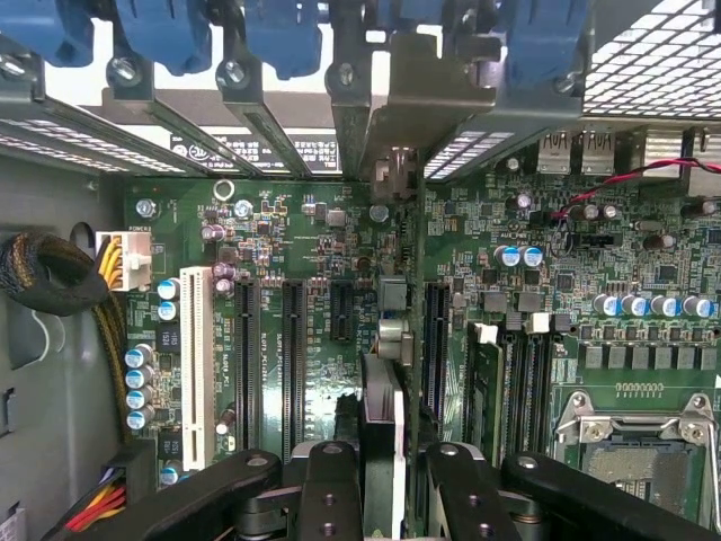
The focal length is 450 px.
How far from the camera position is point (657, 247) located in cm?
18.7

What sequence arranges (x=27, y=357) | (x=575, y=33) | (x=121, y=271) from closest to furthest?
(x=575, y=33) → (x=27, y=357) → (x=121, y=271)

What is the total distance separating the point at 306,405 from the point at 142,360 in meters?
0.07

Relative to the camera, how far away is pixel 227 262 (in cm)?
19.1

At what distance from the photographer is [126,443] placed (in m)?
0.19

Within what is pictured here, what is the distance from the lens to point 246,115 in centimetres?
9.3

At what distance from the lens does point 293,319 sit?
0.634 ft

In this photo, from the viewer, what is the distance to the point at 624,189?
0.19 metres

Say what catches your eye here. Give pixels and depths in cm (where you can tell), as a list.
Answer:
- gpu [383,418]
- green motherboard [304,231]: 19.2 cm

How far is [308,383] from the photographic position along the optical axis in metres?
0.20

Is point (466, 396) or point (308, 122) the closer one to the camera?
point (308, 122)

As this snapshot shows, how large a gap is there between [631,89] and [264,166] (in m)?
0.12

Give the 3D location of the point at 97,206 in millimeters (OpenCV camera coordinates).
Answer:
(-109, -29, 183)

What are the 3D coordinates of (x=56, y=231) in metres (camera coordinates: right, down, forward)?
(-0.109, -0.016, 0.158)

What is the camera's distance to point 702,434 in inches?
7.81

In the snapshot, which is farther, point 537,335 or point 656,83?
point 537,335

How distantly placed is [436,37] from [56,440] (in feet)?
0.60

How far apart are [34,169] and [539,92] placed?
15.5 cm
